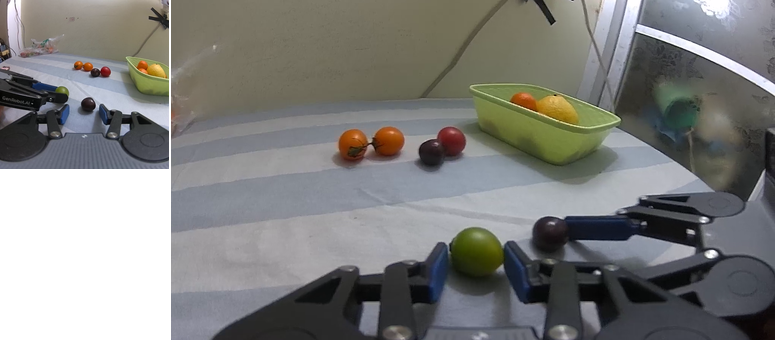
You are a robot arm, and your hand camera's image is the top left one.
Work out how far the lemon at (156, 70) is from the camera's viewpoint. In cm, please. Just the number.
19.7
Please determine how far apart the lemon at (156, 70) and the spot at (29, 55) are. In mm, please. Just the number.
634
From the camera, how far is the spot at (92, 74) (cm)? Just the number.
27.2
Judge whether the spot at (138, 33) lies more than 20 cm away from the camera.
Yes.
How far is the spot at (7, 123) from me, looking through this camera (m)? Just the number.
0.123
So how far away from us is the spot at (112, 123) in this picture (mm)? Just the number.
72
